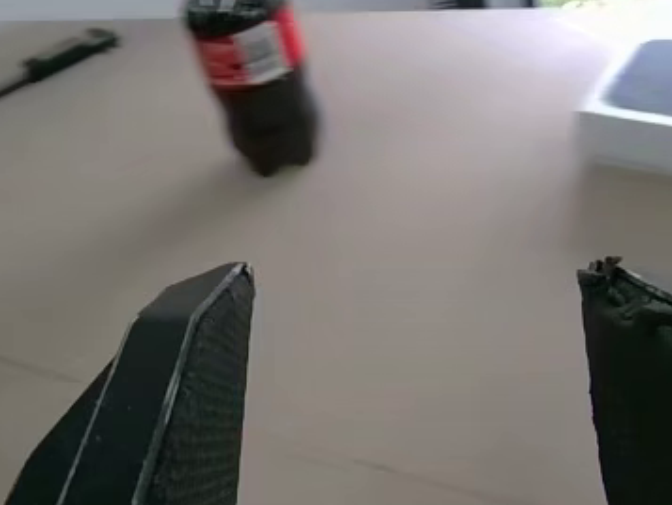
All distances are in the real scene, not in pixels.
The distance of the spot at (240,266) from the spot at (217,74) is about 13.1 in.
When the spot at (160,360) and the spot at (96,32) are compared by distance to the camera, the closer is the spot at (160,360).
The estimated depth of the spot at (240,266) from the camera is 3.7 in.
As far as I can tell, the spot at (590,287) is 3.8 in from the camera.
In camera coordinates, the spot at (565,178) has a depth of 15.2 in.
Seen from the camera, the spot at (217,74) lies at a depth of 16.0 in.
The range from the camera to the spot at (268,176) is 17.8 in.
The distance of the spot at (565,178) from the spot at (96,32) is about 19.7 in.
